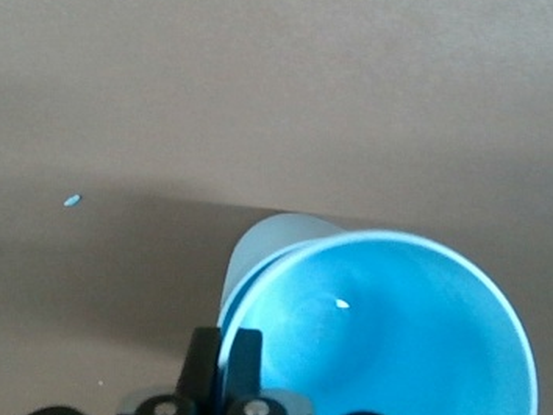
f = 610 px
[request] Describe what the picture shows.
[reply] A bright blue cup at a gripper's dark fingers over a plain brownish surface, with a tiny pale grain-like piece lying off to the left and another pale speck inside the cup.
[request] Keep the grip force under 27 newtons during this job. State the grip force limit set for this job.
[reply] The grip force limit is 27 newtons.
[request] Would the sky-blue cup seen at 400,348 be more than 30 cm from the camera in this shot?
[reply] no
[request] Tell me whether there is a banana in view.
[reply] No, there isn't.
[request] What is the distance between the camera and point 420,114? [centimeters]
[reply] 27.4
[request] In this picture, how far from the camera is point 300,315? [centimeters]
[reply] 21.8
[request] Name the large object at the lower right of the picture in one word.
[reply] Cup
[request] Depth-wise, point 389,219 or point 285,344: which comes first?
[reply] point 285,344
